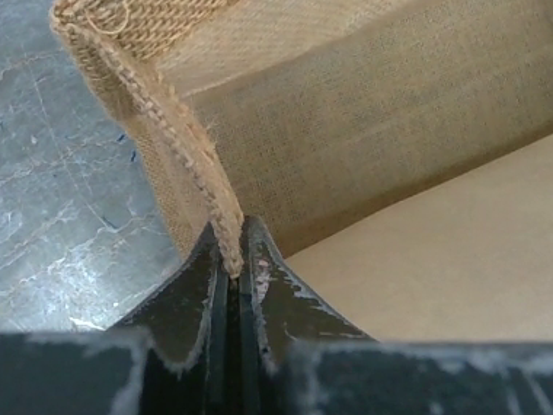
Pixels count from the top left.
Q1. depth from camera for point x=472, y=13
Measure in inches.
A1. 14.7 in.

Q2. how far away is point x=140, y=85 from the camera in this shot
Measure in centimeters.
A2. 11.6 cm.

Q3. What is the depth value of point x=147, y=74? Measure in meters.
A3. 0.125 m.

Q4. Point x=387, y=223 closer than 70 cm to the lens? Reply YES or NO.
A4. YES.

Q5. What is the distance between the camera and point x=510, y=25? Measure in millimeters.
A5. 378 mm.

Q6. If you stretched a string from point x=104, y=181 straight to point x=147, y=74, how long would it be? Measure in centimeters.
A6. 22.9 cm.

